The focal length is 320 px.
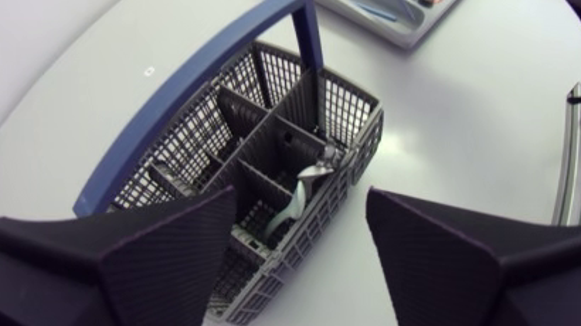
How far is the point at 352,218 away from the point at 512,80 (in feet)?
1.077

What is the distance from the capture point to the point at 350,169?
261 mm

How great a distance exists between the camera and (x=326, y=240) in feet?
1.096

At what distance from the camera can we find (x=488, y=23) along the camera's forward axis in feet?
1.461

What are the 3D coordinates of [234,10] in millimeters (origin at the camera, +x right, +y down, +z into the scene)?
(-100, -262, 507)

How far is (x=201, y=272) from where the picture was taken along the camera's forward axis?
0.083 m

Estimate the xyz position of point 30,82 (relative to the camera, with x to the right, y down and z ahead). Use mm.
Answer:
(-551, -141, 498)

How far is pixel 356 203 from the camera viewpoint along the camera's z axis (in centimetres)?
34.7

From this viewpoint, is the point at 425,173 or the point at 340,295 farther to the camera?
the point at 425,173

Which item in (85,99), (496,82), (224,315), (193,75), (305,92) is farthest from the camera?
(85,99)

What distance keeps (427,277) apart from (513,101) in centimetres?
43.7

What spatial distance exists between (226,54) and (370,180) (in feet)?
0.785

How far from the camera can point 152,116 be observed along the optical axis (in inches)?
6.05

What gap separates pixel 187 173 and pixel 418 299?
0.988 feet

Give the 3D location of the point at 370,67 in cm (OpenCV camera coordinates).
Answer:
(11.2, -13.2, 42.4)

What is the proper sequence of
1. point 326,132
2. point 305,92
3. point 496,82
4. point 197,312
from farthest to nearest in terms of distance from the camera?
point 496,82 > point 326,132 > point 305,92 > point 197,312

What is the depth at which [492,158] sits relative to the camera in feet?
1.140

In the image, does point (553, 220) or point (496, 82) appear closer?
point (553, 220)

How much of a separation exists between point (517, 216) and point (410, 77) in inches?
9.34

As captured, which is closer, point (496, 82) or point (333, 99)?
point (333, 99)

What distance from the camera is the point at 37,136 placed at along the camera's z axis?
1.423 ft

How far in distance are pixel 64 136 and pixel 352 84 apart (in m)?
0.451

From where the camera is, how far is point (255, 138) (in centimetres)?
26.3
